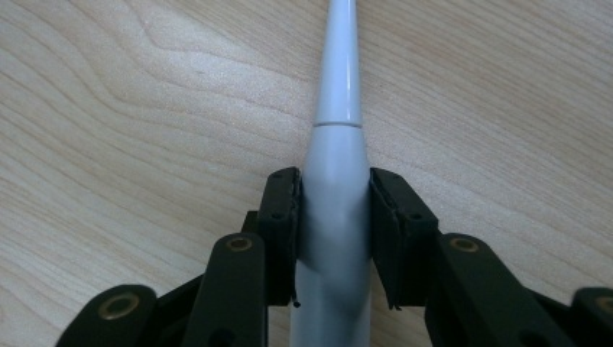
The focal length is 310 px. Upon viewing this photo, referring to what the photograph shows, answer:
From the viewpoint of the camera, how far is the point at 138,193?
0.116 metres

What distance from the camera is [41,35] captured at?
4.72 inches

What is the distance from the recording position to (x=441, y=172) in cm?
11.0

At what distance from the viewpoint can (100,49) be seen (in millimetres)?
118

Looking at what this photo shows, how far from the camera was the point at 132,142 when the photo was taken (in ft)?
0.383

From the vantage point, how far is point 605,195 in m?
0.107

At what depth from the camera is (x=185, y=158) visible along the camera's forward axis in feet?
0.379

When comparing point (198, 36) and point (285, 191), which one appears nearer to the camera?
point (285, 191)

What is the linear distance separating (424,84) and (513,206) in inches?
2.07

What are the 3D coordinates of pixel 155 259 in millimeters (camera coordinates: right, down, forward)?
(-55, 32, 115)

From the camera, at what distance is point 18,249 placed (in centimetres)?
11.9

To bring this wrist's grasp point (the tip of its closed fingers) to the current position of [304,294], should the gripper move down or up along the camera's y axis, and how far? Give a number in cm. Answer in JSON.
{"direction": "down", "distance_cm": 2.4}

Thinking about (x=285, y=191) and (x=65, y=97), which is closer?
(x=285, y=191)

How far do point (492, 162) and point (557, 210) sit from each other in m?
0.027

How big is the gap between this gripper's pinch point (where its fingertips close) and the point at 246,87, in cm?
5.0

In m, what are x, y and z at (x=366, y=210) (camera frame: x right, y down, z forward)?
(0.017, 0.010, 0.088)

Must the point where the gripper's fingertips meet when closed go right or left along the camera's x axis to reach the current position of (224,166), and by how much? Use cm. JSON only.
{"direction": "left", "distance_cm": 3.8}

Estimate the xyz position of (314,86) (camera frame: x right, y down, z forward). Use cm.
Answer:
(0.3, -3.2, 11.3)

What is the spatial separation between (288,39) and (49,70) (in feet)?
0.303

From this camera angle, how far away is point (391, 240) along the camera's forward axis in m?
0.077

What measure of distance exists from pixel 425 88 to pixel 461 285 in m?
0.075

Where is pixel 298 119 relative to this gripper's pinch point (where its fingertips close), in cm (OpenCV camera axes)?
(-1.1, -2.8, 0.1)

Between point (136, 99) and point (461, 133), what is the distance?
0.392 feet

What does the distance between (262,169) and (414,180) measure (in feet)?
0.178
